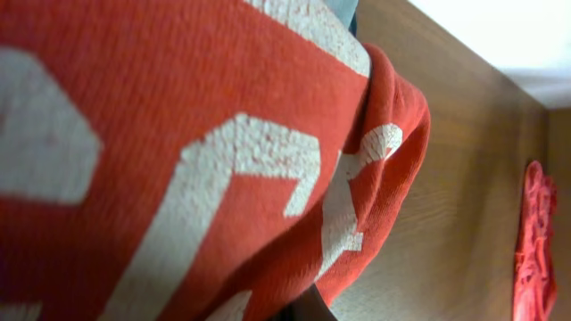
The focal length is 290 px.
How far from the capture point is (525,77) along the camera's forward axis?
0.572 metres

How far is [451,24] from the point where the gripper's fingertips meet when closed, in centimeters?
39.4

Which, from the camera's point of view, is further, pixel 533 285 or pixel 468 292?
pixel 533 285

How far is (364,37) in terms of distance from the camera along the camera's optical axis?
0.841 feet

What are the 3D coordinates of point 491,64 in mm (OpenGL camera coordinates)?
(357, 167, -498)

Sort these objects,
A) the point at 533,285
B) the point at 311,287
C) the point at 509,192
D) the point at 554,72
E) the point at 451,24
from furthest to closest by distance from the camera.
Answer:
the point at 533,285
the point at 509,192
the point at 554,72
the point at 451,24
the point at 311,287

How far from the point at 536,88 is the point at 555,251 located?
0.522 meters

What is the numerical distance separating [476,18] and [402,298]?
0.337 meters

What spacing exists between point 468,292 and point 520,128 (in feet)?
1.376

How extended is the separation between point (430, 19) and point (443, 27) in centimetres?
3.9

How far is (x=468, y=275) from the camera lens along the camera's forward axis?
1.476 ft

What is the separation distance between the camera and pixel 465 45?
417 mm

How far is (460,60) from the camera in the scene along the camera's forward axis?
0.406 metres

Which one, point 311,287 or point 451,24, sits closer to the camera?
point 311,287

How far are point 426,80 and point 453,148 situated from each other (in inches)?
4.59

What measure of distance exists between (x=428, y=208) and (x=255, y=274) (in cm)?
33.9

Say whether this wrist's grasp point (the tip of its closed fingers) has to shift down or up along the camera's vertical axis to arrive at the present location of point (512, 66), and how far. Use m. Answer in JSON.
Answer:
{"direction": "up", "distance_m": 0.201}

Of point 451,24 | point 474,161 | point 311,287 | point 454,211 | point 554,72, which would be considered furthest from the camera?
point 554,72

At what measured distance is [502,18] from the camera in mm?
340

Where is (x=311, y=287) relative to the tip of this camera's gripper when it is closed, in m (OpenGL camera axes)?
(0.007, 0.004, 0.028)

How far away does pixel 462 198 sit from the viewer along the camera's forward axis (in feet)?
1.391

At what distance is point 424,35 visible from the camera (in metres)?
0.332

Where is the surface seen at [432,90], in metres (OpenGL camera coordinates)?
(0.177, 0.085, -0.348)

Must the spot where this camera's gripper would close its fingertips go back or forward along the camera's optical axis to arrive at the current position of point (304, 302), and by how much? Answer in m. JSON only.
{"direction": "back", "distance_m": 0.035}

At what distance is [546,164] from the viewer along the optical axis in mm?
883

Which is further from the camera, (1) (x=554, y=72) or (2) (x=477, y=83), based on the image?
(1) (x=554, y=72)

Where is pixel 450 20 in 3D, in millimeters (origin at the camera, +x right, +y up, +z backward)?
(200, 172, -349)
